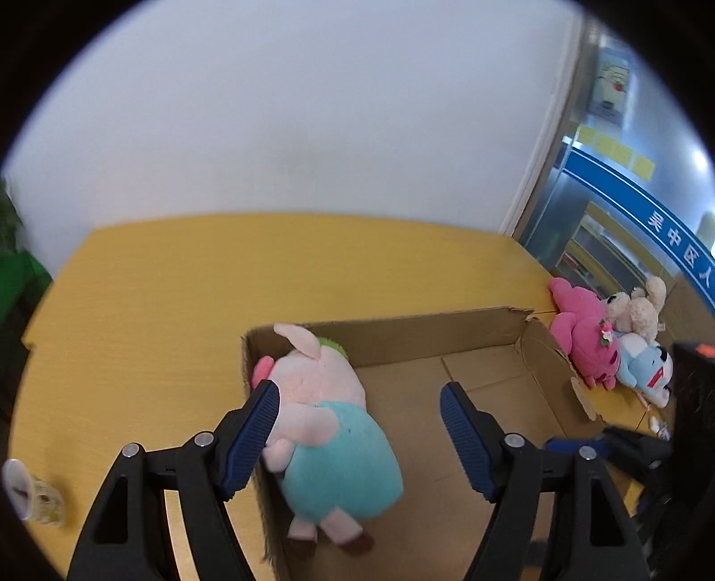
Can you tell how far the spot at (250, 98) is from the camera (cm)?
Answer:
Looks like 41.4 centimeters.
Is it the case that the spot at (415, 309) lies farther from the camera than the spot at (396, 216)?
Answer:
No.
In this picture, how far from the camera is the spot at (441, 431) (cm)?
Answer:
30.0 centimeters.
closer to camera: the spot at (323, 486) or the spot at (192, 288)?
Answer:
The spot at (323, 486) is nearer.
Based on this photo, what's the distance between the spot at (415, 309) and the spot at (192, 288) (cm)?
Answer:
It comes to 37.4 centimeters.
